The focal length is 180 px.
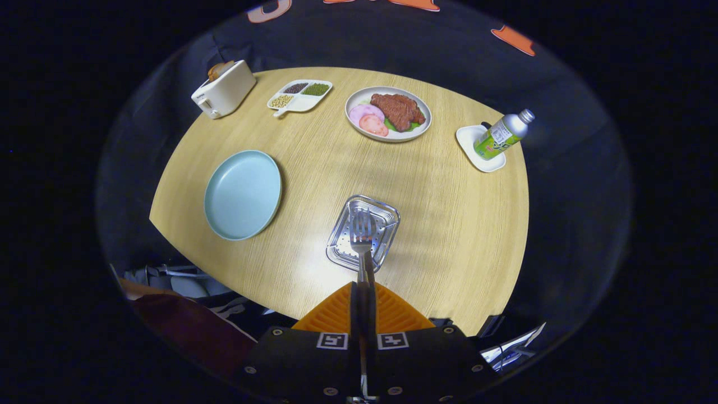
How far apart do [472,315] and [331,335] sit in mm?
390

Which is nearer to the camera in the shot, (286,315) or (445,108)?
(286,315)

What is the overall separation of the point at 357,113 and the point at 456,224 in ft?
1.133

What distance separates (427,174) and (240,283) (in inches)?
18.47

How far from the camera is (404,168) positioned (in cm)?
35.1

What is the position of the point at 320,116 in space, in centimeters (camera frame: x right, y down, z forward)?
(-10.5, -25.3, 37.8)

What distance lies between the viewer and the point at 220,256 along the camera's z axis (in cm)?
30.2

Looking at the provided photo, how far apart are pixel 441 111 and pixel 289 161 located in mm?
404

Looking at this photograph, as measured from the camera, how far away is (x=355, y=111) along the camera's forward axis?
0.360 meters

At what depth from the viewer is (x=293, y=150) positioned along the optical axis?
1.173ft

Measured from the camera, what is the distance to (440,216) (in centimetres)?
33.1

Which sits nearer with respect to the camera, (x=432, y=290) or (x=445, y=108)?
(x=432, y=290)

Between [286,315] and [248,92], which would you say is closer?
[286,315]

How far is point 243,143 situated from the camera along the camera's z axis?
1.183ft

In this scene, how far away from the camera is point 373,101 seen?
1.190ft

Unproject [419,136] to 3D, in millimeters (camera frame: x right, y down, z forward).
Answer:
(125, -189, 369)

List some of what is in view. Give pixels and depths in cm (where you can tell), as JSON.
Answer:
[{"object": "tabletop", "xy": [449, 224], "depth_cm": 32.8}, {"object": "blue plate", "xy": [243, 194], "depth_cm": 32.8}, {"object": "white plate", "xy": [420, 126], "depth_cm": 35.9}, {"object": "divided tray", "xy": [300, 104], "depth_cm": 37.0}, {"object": "wire cutlery holder", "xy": [387, 216]}, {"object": "fork", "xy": [363, 233]}]

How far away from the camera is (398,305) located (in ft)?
0.338
